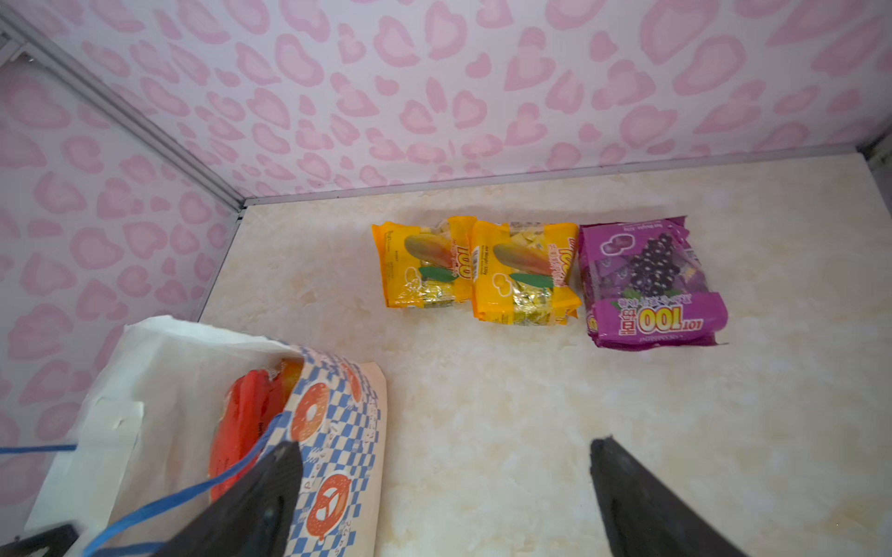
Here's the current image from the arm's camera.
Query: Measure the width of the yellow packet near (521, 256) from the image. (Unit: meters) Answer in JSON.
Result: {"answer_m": 0.120}
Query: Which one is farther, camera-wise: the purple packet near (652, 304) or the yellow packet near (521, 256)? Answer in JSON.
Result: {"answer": "yellow packet"}
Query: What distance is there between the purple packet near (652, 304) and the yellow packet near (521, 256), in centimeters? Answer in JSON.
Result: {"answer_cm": 15.8}
